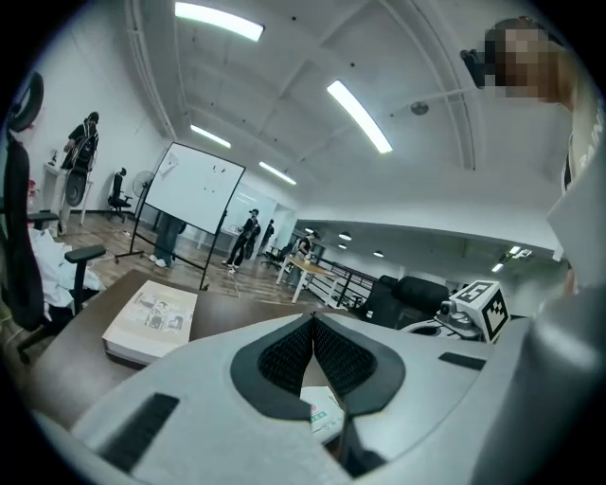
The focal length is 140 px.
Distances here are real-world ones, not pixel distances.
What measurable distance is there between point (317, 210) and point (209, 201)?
372.5cm

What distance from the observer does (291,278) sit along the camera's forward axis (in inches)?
144.43

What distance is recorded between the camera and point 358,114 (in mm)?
1369

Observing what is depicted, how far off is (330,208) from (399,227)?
2167 mm

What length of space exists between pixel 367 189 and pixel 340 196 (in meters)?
0.93

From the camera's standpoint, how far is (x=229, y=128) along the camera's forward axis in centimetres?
340.0

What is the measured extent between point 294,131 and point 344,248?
4.43 meters

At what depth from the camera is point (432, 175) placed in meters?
2.16

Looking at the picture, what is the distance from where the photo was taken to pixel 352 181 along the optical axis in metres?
3.85

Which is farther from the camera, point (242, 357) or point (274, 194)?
point (274, 194)

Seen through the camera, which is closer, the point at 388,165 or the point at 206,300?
the point at 206,300

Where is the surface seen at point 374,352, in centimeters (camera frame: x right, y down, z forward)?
(3.0, 4.9, 5.2)

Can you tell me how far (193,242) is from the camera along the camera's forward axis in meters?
3.77

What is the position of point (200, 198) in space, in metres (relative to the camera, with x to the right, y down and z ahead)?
(-1.304, -0.537, 1.462)

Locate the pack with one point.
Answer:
(324, 413)

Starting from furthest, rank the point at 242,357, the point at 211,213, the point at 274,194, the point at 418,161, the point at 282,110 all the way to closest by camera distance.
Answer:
the point at 274,194
the point at 282,110
the point at 418,161
the point at 211,213
the point at 242,357

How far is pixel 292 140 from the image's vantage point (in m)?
3.60

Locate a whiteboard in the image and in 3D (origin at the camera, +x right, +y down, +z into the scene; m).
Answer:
(194, 188), at (-1.390, -0.660, 1.433)

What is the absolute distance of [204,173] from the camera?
1453mm
